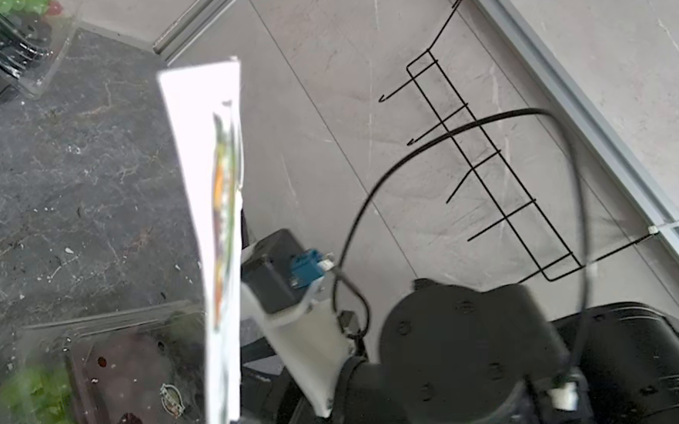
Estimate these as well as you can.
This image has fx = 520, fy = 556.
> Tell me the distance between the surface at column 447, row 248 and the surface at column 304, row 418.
Roughly 55.5 centimeters.
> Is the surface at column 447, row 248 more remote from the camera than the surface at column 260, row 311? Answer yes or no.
Yes.
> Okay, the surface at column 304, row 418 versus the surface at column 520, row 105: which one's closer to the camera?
The surface at column 304, row 418.
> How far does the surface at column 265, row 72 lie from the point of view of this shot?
It's about 89.4 centimeters away.
